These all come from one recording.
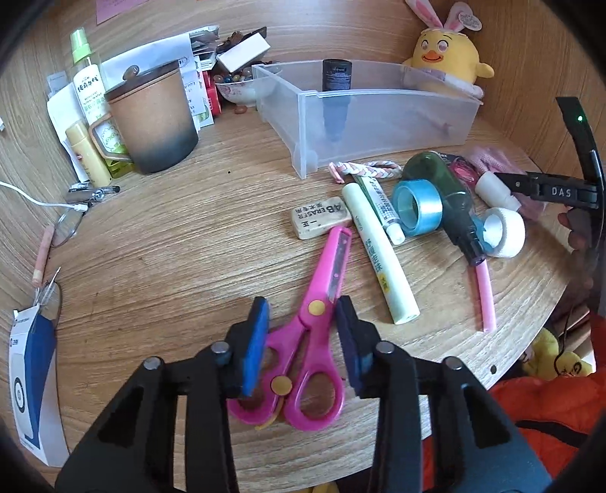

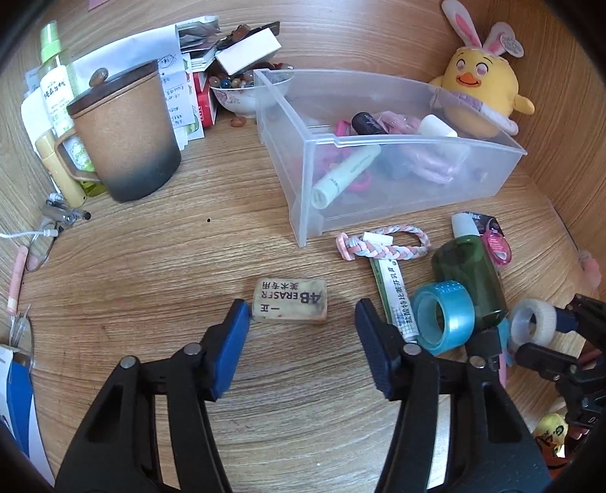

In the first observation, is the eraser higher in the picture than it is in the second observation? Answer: yes
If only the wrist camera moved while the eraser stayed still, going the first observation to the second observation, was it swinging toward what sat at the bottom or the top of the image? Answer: the top
